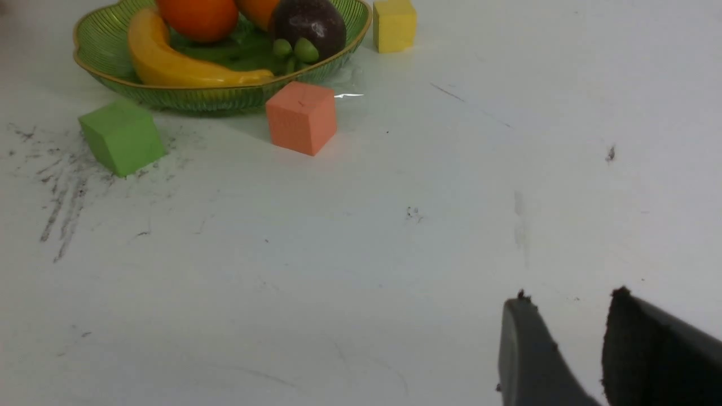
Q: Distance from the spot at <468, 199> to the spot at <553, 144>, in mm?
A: about 91 mm
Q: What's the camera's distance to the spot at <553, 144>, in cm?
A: about 37.0 cm
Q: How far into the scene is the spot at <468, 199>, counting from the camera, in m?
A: about 0.328 m
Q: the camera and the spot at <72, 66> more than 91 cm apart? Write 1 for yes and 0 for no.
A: 0
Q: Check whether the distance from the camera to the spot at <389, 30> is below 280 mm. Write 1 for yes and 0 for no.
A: 0
